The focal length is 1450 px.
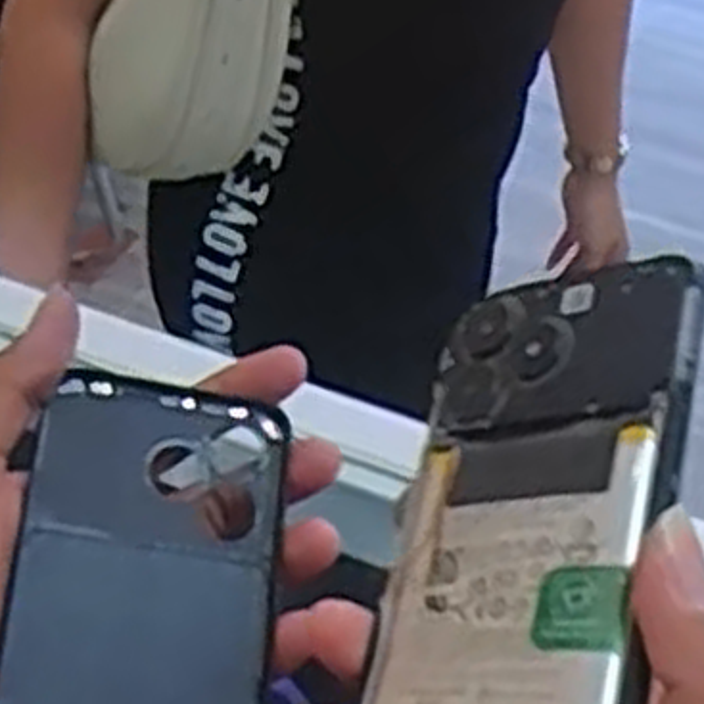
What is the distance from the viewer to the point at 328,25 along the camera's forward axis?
35.84 inches

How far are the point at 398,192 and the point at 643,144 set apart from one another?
160.9 centimetres

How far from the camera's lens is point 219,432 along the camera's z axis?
0.450m

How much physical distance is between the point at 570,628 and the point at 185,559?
0.150m

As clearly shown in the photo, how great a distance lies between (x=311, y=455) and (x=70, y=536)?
76 mm

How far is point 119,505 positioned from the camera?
43.0 cm

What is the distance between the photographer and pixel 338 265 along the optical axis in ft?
3.354

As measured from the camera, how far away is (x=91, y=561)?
0.420 metres

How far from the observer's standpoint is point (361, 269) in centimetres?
103.2

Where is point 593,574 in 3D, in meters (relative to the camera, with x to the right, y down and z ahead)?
(0.053, 0.048, 0.320)

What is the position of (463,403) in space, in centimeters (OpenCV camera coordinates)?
(2.9, 1.3, 37.5)

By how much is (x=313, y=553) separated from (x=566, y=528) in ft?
0.383

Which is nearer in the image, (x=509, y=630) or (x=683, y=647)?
(x=683, y=647)

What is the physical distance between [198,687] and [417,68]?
626mm

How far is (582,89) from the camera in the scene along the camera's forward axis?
3.845 ft

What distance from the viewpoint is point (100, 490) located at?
16.86 inches

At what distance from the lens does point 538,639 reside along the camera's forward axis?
319 millimetres

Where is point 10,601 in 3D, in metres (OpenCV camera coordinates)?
(-0.094, 0.069, 0.404)

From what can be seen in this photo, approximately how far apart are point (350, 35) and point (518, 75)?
0.145 meters
